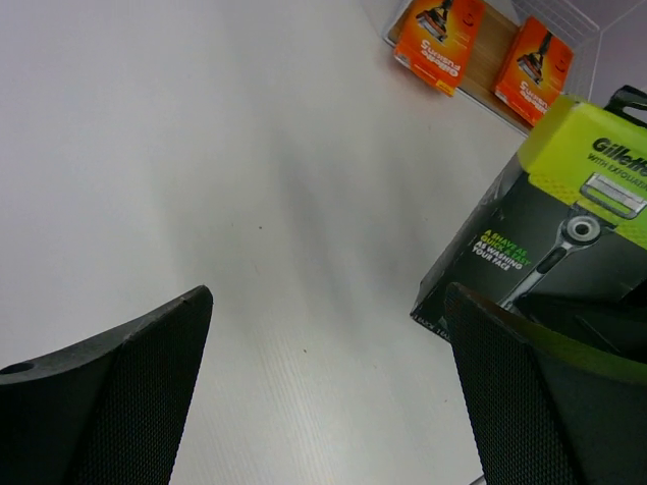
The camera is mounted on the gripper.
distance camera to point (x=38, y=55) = 15.5 inches
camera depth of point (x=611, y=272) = 9.5 inches
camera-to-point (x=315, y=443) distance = 15.5 inches
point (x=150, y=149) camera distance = 16.1 inches
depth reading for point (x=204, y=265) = 15.7 inches
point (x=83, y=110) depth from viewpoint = 15.6 inches
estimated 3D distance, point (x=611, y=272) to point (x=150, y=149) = 16.1 inches
